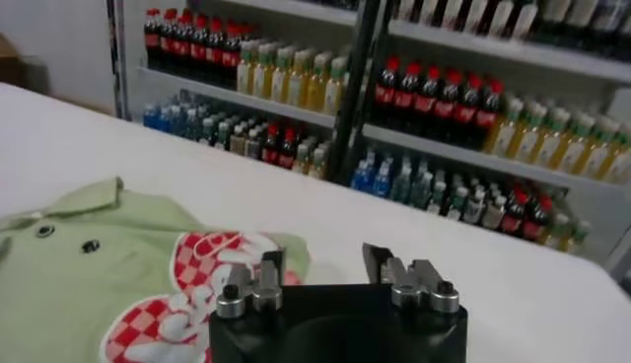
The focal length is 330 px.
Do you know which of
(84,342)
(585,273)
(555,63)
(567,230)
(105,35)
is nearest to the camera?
(84,342)

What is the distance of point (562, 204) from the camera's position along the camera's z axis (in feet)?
3.965

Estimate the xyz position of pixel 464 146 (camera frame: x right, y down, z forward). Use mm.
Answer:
(516, -138, 1153)

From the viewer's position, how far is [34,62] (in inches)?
90.75

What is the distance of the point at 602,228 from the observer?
123.3 centimetres

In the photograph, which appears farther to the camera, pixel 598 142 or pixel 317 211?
pixel 598 142

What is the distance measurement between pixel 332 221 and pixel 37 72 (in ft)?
9.535

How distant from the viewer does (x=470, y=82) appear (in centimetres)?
110.9

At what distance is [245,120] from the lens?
1496mm

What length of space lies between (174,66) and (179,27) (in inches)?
6.22

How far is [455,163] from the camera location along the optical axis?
4.526 feet

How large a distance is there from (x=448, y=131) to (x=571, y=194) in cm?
68.6

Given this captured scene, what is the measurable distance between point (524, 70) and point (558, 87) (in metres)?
0.154

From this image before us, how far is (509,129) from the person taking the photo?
3.591ft

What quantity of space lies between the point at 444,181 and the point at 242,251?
1137mm

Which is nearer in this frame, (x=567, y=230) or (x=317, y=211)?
(x=317, y=211)

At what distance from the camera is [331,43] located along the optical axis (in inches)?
55.41

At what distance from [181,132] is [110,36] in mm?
437

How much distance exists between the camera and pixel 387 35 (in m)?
1.081

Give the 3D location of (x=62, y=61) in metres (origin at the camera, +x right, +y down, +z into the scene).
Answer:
(-1.780, -0.858, 2.247)

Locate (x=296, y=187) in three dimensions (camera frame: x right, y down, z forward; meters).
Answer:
(-0.036, 0.004, 0.512)

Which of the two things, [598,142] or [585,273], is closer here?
[585,273]

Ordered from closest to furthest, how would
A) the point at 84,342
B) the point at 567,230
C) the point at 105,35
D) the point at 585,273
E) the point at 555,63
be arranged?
the point at 84,342
the point at 585,273
the point at 555,63
the point at 567,230
the point at 105,35
